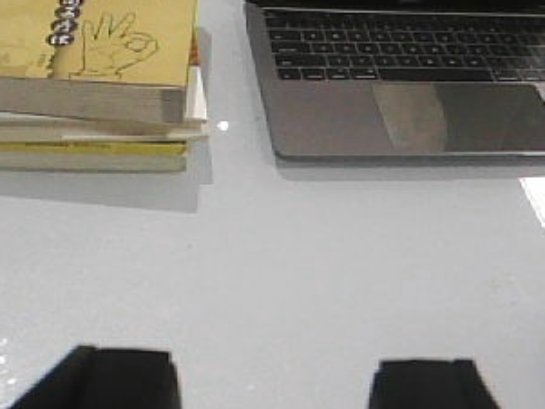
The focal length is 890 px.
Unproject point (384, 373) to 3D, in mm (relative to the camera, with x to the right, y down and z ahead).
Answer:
(14, 21, 111)

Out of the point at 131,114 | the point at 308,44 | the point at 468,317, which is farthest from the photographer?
the point at 308,44

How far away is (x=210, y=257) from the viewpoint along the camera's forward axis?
0.538 m

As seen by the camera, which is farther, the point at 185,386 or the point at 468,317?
the point at 468,317

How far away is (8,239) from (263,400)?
18.5 cm

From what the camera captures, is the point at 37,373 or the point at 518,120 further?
the point at 518,120

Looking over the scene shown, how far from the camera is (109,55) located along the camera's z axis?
1.866 feet

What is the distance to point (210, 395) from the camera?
462 millimetres

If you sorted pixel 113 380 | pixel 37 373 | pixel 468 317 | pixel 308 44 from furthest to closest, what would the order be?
1. pixel 308 44
2. pixel 468 317
3. pixel 37 373
4. pixel 113 380

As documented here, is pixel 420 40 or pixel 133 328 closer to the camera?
pixel 133 328

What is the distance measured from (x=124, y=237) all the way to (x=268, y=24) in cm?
26.7

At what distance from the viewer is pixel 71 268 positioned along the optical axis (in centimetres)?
51.9

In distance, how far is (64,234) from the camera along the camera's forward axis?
539 mm

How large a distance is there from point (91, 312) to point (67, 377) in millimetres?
396

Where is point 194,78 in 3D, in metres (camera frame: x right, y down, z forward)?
(-0.054, -0.087, 0.613)

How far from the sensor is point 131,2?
2.035ft

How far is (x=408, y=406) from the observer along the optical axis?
10.4 centimetres

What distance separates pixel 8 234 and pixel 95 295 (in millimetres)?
72

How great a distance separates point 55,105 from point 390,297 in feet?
0.783

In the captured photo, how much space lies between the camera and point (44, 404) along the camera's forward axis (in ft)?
0.330

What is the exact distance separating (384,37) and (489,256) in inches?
9.66

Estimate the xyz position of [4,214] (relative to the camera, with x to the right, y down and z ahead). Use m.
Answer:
(-0.163, 0.006, 0.546)

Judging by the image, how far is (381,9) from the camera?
0.768 metres
